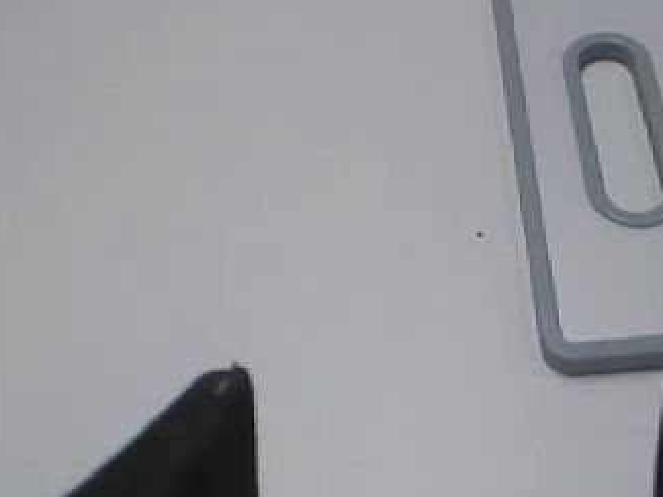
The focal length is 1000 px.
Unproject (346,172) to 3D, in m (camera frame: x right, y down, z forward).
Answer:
(0.007, -0.033, 0.442)

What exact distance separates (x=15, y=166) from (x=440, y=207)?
19.7 cm

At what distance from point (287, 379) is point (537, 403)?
0.310 ft

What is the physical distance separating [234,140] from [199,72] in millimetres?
50

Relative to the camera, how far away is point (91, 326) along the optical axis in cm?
41.8

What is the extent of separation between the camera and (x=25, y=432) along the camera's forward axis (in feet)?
1.297

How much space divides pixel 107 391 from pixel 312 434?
0.271ft

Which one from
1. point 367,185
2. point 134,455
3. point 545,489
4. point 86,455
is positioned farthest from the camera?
point 367,185

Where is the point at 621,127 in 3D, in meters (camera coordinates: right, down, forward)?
(0.127, -0.053, 0.428)

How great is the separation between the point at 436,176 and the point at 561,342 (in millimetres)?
99

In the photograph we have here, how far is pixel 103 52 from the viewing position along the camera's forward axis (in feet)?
1.679

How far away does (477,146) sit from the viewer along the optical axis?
17.26 inches

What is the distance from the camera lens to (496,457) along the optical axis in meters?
0.357

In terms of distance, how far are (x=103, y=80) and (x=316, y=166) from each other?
0.124 m

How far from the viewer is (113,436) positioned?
0.388m

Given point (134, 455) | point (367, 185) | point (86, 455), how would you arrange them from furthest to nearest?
point (367, 185) → point (86, 455) → point (134, 455)

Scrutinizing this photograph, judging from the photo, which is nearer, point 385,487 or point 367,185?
point 385,487

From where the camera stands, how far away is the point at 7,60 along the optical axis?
0.518 m

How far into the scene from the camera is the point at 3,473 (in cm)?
38.7

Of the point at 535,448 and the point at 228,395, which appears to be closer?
the point at 228,395

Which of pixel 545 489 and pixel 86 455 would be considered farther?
pixel 86 455

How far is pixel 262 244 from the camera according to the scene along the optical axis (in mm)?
427

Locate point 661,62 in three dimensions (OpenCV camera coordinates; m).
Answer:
(0.151, -0.085, 0.443)
